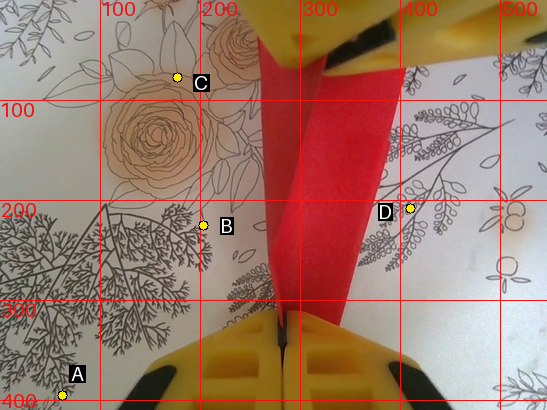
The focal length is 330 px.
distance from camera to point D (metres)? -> 0.099 meters
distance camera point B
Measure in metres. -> 0.104 meters
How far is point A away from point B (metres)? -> 0.068 meters
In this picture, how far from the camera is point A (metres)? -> 0.101 meters
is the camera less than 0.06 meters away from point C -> nope
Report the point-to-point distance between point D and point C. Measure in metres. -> 0.087 meters
